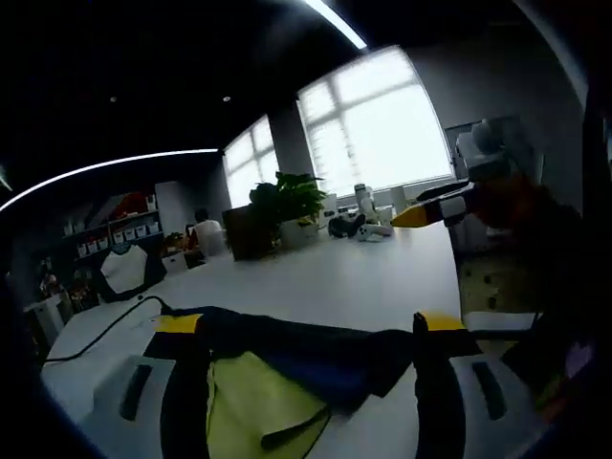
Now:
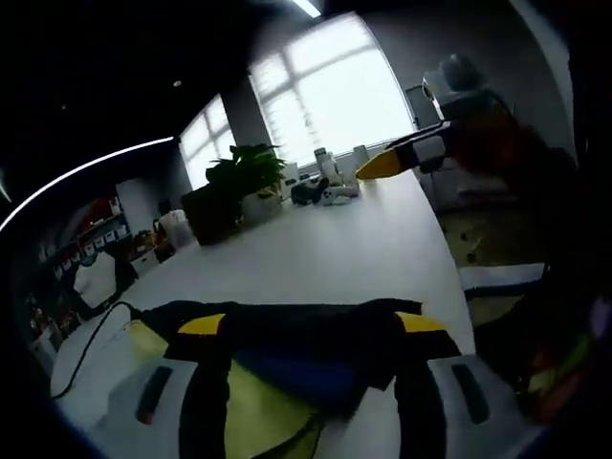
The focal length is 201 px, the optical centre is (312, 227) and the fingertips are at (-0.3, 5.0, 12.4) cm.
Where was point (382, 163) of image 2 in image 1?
[412, 215]
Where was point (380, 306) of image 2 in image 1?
[392, 335]
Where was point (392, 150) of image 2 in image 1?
[422, 206]
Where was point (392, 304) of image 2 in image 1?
[403, 333]
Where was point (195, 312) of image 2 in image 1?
[227, 319]
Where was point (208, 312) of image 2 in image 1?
[241, 321]
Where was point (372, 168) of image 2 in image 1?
[404, 219]
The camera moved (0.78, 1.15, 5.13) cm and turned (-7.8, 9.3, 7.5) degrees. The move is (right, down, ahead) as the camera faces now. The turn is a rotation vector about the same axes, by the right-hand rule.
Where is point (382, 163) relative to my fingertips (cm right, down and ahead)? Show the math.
Match in image 1: (412, 215)
Lens distortion: too large to triangulate
Depth by eye ≈ 19.4 cm
Right of the camera ≈ 7.2 cm
Down from the camera ≈ -6.6 cm
Offset = (right, down, depth) - fingertips = (7.2, -6.6, 19.4) - (-0.3, 5.0, 12.4) = (7.5, -11.6, 7.0) cm
Between the fingers? no
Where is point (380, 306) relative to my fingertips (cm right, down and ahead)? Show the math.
Match in image 1: (392, 335)
Lens distortion: too large to triangulate
Depth by eye ≈ 17.0 cm
Right of the camera ≈ 6.3 cm
Down from the camera ≈ 7.4 cm
Offset = (right, down, depth) - fingertips = (6.3, 7.4, 17.0) - (-0.3, 5.0, 12.4) = (6.6, 2.4, 4.6) cm
Between the fingers? no
